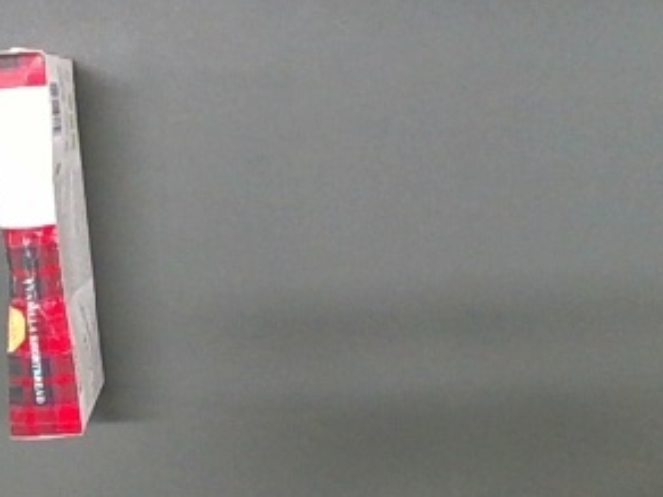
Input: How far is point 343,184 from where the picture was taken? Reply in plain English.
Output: The camera is 21.0 in from point 343,184.
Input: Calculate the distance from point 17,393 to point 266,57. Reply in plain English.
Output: Just about 9.4 in.
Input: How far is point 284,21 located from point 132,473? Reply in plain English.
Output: About 11.7 in, straight-line.
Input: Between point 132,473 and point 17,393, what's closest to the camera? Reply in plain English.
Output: Pretty sure it's point 17,393.
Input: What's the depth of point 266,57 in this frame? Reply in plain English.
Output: Approximately 20.2 in.
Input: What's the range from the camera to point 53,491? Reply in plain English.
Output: That's 21.6 in.
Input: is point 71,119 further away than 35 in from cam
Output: Nope
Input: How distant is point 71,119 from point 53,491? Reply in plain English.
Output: Straight line: 9.5 in.
